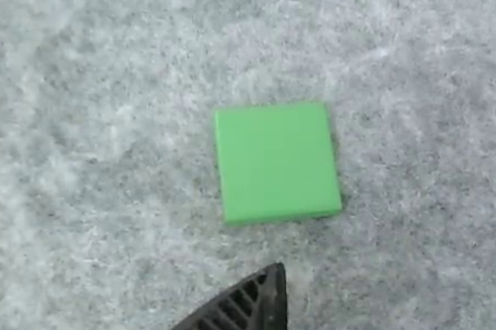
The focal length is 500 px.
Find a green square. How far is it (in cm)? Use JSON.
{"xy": [277, 162], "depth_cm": 15.6}
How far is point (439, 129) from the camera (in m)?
0.178
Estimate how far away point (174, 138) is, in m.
0.161
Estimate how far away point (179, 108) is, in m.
0.164
